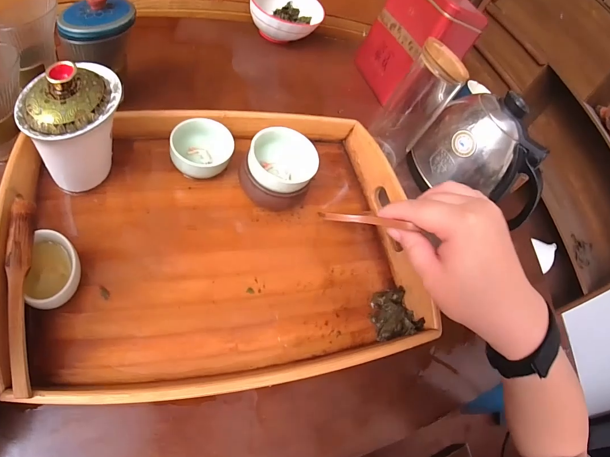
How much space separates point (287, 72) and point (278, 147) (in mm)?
195

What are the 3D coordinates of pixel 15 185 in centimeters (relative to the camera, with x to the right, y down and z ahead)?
(-22.8, -3.4, 20.6)

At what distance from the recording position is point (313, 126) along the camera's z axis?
368 mm

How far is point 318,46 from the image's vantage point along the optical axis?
493mm

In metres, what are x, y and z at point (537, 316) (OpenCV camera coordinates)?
(0.162, 0.060, 0.197)

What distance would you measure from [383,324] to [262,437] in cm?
14.1

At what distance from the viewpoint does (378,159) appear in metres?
0.358

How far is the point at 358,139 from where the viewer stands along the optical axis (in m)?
0.380

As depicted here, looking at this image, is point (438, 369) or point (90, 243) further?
point (438, 369)

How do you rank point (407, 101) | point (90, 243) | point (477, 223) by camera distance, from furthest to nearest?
point (407, 101) → point (90, 243) → point (477, 223)

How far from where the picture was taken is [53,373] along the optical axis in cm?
18.2

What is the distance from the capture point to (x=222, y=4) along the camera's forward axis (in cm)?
45.5

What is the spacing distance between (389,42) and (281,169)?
304 mm

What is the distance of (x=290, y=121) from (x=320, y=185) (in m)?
0.074

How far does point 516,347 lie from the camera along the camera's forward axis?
20.2cm

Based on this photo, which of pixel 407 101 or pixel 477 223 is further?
pixel 407 101

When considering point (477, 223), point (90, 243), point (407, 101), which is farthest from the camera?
point (407, 101)

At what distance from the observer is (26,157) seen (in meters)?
0.223

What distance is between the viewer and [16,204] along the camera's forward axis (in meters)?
0.192

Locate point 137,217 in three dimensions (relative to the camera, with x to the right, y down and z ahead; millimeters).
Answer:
(-138, -9, 266)

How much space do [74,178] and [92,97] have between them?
7.6cm

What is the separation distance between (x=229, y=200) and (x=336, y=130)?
15.3 centimetres
